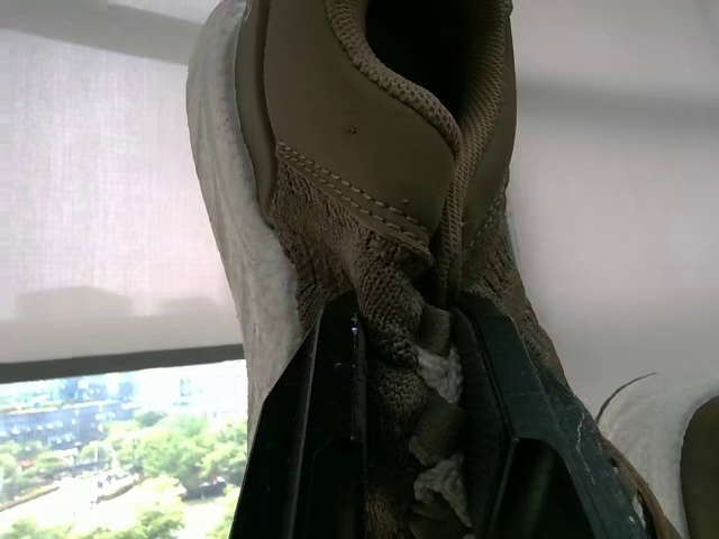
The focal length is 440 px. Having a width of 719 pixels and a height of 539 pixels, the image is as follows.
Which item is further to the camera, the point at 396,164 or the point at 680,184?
the point at 680,184

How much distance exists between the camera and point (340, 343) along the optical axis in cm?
7.4

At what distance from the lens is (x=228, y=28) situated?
0.118 metres

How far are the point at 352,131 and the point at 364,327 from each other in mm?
35

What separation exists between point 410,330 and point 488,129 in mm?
40

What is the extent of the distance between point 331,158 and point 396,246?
22 mm

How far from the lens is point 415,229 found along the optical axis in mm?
78

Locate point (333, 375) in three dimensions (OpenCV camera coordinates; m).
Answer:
(-0.004, 0.017, 0.068)

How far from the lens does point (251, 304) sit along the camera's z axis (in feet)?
0.353

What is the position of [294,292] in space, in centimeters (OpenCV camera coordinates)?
(-1.5, 0.6, 10.0)

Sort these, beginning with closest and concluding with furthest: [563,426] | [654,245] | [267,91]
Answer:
[563,426] → [267,91] → [654,245]

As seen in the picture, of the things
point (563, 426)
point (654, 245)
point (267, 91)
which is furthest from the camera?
point (654, 245)

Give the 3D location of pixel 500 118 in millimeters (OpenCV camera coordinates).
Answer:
(26, -28, 83)

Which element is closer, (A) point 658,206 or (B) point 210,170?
(B) point 210,170

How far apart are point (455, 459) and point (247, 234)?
72 mm

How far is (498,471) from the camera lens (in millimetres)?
63

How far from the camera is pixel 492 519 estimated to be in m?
0.065

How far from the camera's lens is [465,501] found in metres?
0.072

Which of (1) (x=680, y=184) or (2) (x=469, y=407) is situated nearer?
(2) (x=469, y=407)

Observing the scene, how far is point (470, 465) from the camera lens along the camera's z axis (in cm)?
7.2

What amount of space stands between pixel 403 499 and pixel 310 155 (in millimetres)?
66

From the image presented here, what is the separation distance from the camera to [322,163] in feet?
0.286
